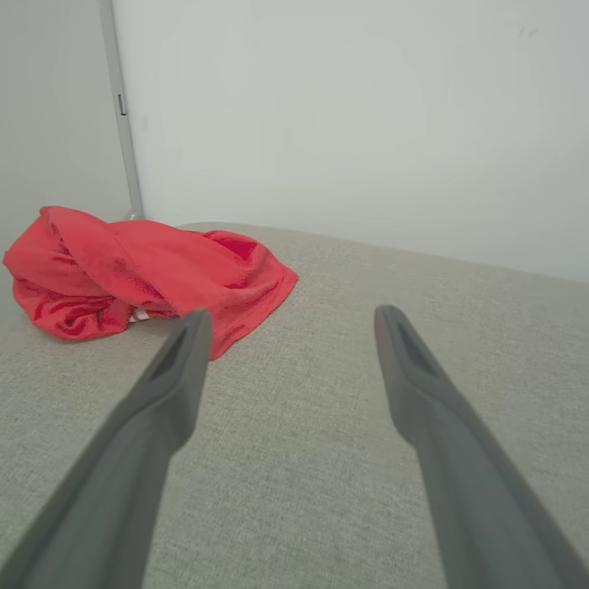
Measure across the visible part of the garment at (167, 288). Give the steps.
True size ≈ 22.9 cm
Opposite edges: (4, 264), (278, 305)
Size in the image = √((278 − 4)² + (305 − 264)²) = 277 px
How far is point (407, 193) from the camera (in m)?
0.685
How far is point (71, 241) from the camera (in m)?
0.301
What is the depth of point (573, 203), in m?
0.608
